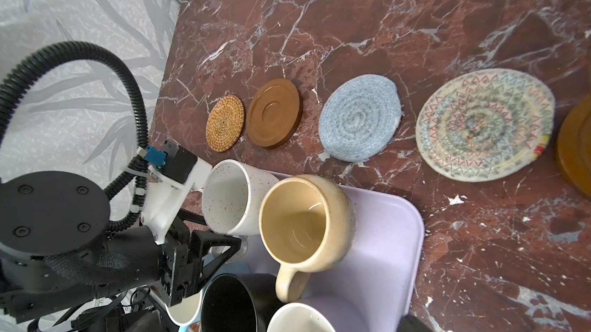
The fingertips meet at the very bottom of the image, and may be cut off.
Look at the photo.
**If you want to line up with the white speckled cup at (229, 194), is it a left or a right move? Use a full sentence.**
Horizontally, the white speckled cup at (229, 194) is offset from the gripper to the left.

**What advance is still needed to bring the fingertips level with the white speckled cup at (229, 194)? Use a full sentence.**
For the fingertips to be even with the white speckled cup at (229, 194), the arm must advance 0.246 m.

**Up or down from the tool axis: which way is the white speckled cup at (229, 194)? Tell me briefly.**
Move down.

